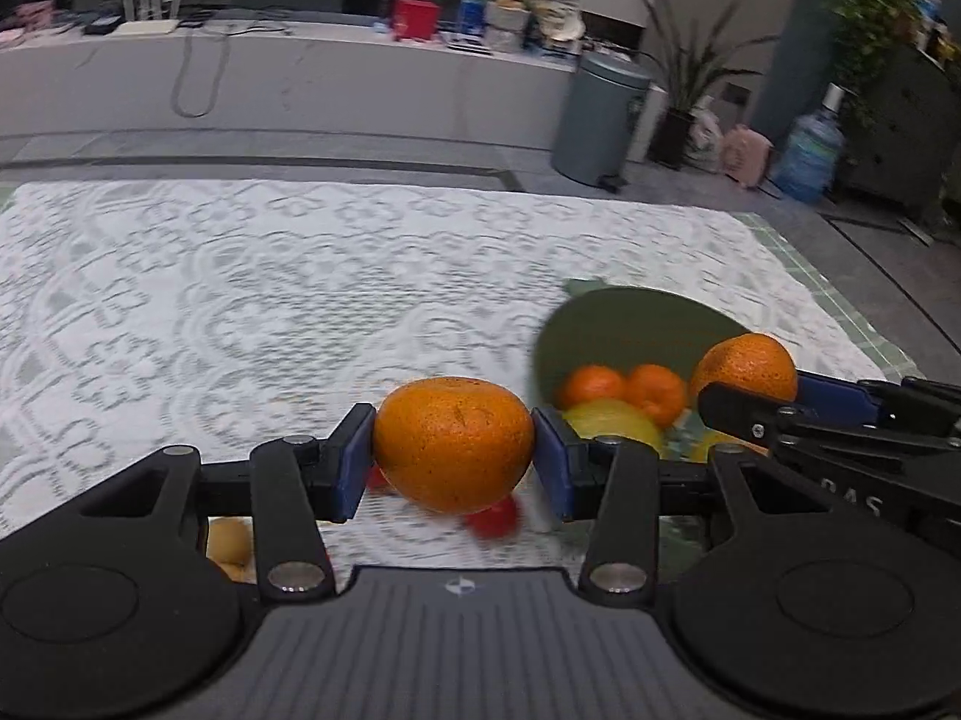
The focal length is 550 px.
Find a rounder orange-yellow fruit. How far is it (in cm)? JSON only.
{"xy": [454, 440], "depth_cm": 12.6}
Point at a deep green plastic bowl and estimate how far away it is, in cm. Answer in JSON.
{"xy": [622, 328], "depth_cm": 35.3}
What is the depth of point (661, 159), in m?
2.083
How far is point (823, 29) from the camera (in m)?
2.045
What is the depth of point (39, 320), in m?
0.319
